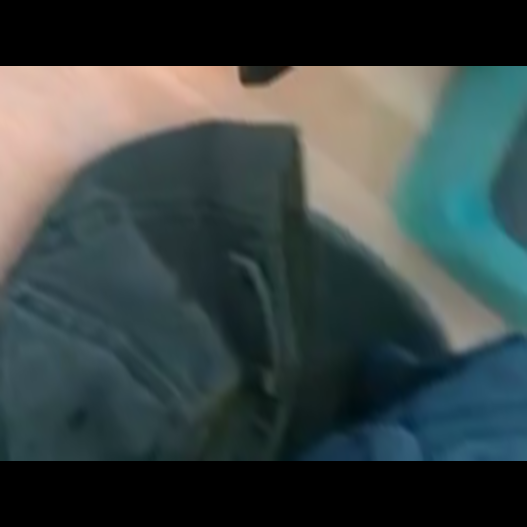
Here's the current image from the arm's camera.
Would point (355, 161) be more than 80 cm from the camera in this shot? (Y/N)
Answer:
N
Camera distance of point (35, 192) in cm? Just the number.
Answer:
27.6
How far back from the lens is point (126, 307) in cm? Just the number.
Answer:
27.0
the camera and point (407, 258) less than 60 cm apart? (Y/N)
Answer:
Y
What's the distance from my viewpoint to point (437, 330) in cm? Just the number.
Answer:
33.9
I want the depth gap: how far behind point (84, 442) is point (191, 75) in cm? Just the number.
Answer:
4.3
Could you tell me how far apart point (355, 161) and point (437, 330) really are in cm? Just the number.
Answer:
8.9
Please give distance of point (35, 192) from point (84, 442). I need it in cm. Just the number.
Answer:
10.1
